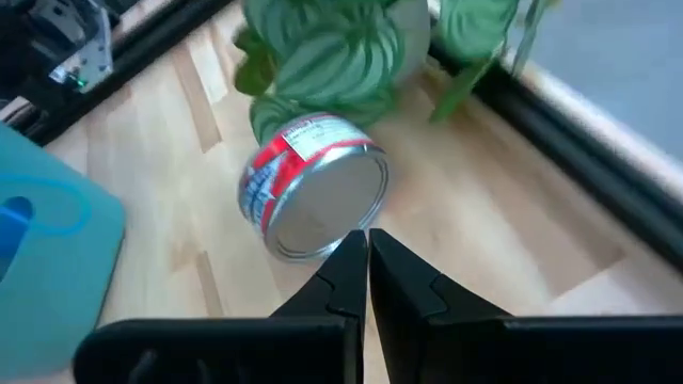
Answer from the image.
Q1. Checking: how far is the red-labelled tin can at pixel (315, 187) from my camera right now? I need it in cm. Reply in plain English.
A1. About 16.9 centimeters from the camera.

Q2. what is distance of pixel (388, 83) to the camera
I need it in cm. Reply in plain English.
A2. I'd say 18.2 centimeters.

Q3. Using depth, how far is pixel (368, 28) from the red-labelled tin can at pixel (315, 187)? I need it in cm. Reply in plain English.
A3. It comes to 8.3 centimeters.

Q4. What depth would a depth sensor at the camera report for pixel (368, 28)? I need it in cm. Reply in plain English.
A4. Approximately 17.2 centimeters.

